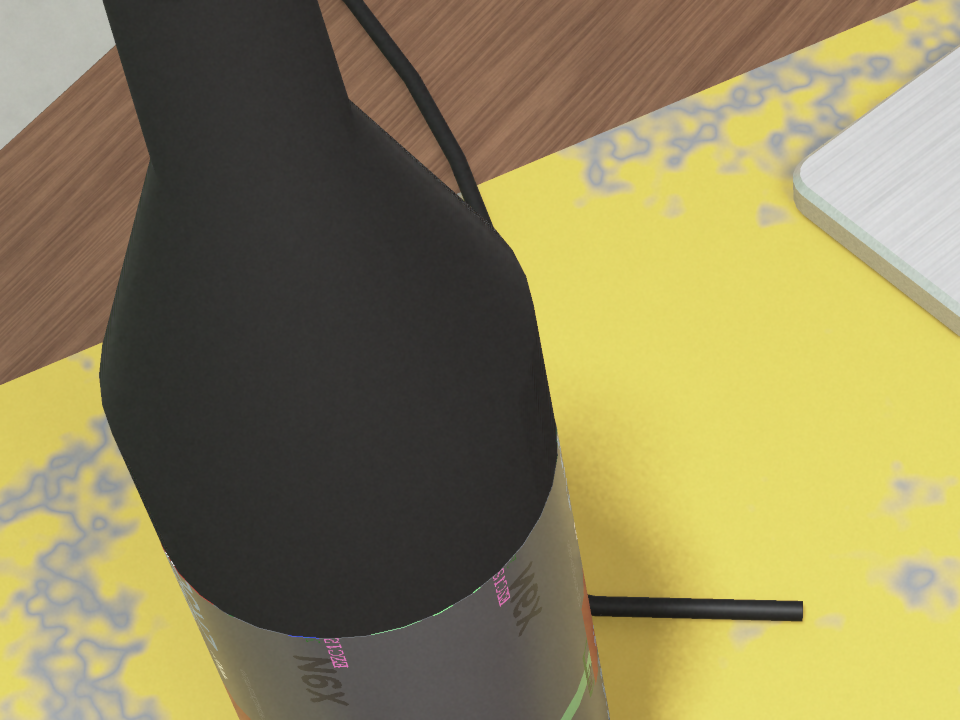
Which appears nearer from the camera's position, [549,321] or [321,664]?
[321,664]

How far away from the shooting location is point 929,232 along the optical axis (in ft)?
2.04

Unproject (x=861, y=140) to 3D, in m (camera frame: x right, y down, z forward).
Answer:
(0.105, -0.060, 0.643)

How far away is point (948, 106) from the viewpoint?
2.120ft

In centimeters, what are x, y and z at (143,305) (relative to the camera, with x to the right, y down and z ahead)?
(-5.4, -0.9, 37.4)

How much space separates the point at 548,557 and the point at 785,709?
0.15 m

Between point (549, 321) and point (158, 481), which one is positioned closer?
point (158, 481)

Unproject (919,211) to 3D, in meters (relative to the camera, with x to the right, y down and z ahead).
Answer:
(0.117, -0.040, 0.625)

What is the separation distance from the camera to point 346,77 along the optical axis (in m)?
0.70

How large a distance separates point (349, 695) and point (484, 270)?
3.46 inches

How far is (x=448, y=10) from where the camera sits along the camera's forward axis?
2.336ft

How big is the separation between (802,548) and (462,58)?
0.654ft

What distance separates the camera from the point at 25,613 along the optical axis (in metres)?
0.60

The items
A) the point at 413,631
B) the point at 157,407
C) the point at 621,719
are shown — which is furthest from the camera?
the point at 621,719

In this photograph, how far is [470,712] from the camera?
0.44 metres

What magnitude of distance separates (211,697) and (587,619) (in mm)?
143

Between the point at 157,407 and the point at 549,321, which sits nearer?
the point at 157,407

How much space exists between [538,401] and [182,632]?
21.5 cm

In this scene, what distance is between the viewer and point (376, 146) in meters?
0.36

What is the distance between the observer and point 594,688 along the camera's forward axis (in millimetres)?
485

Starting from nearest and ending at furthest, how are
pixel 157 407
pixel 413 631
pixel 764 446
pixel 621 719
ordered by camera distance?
1. pixel 157 407
2. pixel 413 631
3. pixel 621 719
4. pixel 764 446

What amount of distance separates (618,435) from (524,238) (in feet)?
0.24

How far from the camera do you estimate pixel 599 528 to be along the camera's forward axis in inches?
23.35
